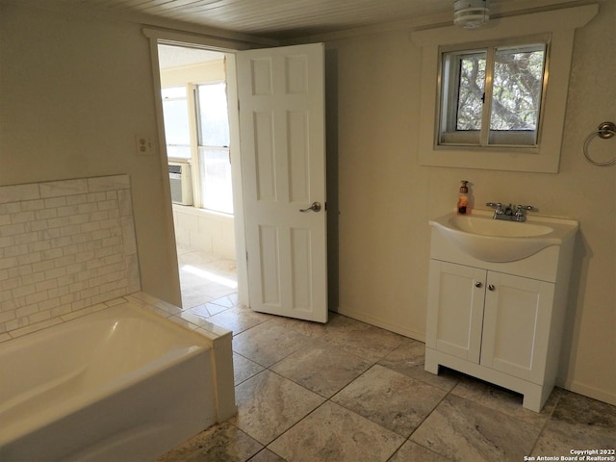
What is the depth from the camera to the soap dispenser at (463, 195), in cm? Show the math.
Edge pixels: (462, 180), (463, 214)
True size across the view ~ 20.0 cm
Apparent size = sqrt((463 - 462)**2 + (214 - 180)**2) = 34 px
Focal length ~ 440 px
Distance = focal length * true size / apparent size = 440 * 20.0 / 34 = 258.8 cm
